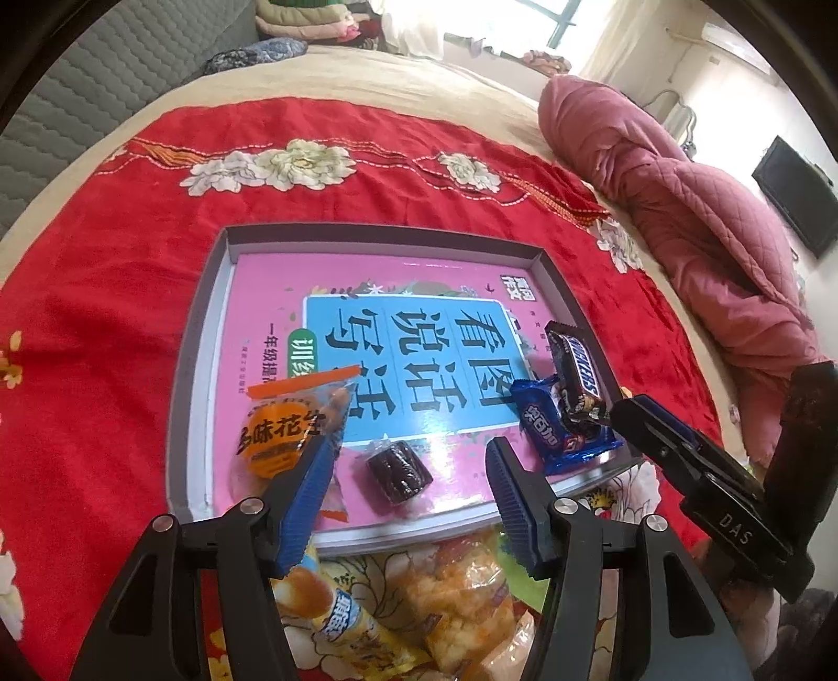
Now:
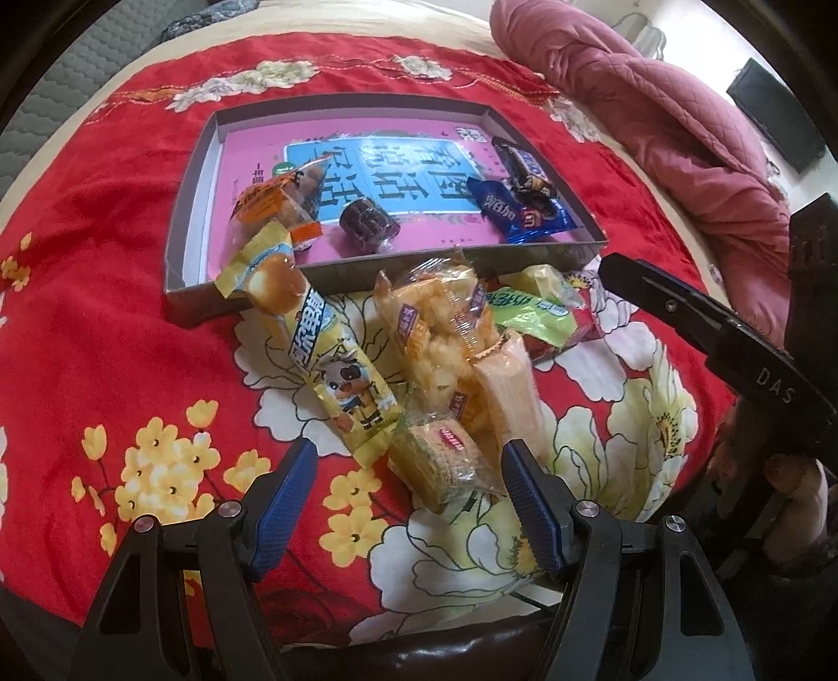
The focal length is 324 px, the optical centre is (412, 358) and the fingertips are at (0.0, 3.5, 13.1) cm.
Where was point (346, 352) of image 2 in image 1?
[370, 639]
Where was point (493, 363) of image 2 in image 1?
[501, 658]
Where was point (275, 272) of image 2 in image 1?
[302, 588]
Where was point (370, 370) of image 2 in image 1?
[390, 644]
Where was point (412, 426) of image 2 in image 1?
out of view
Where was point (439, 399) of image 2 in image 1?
[448, 665]
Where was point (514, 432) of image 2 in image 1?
out of view
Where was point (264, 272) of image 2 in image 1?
[290, 585]
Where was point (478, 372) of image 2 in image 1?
[486, 668]
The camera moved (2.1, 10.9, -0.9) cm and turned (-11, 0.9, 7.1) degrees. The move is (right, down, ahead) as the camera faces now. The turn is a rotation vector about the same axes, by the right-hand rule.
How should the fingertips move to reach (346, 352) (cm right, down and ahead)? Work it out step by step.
Same point in image 1: (370, 639)
Lens distortion: too large to triangulate
Depth by eye ≈ 13.6 cm
Right of the camera = (x − centre x) × depth ÷ focal length = (346 − 412) × 13.6 ÷ 324 = -2.8 cm
Down from the camera = (y − centre y) × depth ÷ focal length = (352 − 358) × 13.6 ÷ 324 = -0.3 cm
From the fingertips = (right, down, depth) − fingertips = (-2.8, -0.3, 13.6) − (0.0, 3.5, 13.1) = (-2.8, -3.8, 0.5) cm
If I closed now, would that point be between the fingertips? no
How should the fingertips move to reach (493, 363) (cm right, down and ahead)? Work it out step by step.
Same point in image 1: (501, 658)
Lens distortion: too large to triangulate
Depth by eye ≈ 12.9 cm
Right of the camera = (x − centre x) × depth ÷ focal length = (493 − 412) × 12.9 ÷ 324 = 3.2 cm
Down from the camera = (y − centre y) × depth ÷ focal length = (363 − 358) × 12.9 ÷ 324 = 0.2 cm
From the fingertips = (right, down, depth) − fingertips = (3.2, 0.2, 12.9) − (0.0, 3.5, 13.1) = (3.2, -3.3, -0.2) cm
If I closed now, would that point be between the fingertips? no
